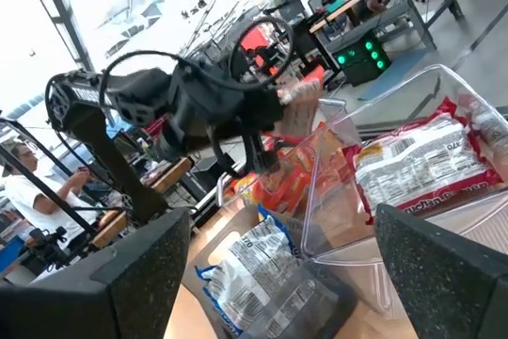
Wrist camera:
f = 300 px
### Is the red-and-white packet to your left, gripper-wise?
No

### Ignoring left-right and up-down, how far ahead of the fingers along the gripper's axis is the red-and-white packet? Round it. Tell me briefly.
0.19 m along the approach axis.

